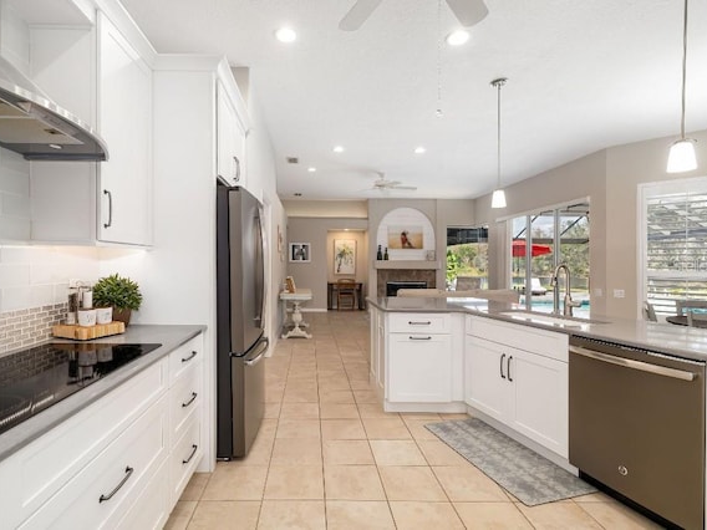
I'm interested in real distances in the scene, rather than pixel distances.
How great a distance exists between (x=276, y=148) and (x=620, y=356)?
468cm

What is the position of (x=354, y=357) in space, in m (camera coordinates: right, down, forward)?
(0.01, 1.24, 5.18)

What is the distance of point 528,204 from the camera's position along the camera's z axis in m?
7.15

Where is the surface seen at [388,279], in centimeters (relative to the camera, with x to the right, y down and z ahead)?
(88, 35, 966)

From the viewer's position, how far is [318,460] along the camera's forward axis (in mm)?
2419

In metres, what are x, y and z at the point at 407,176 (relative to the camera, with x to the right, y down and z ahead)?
(0.99, -1.64, 7.17)

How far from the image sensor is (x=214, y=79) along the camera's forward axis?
227 cm

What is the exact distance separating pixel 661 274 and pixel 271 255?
16.0ft

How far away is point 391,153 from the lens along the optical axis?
565cm

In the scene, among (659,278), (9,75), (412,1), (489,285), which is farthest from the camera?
(489,285)

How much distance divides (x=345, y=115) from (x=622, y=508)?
3839 mm

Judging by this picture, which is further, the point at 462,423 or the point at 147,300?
the point at 462,423

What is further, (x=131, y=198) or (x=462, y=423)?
(x=462, y=423)

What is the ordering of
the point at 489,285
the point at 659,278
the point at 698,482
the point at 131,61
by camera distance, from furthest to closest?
the point at 489,285 > the point at 659,278 > the point at 131,61 > the point at 698,482

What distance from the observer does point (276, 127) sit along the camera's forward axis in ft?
14.8

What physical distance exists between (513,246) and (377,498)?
6792 mm

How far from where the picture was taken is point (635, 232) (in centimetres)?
494

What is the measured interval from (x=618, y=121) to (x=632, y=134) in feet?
2.08

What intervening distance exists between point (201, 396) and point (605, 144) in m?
5.48

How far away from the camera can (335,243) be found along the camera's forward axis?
433 inches

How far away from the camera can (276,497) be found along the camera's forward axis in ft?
6.66

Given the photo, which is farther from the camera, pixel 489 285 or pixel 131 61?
pixel 489 285

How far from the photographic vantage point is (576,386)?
2.17m
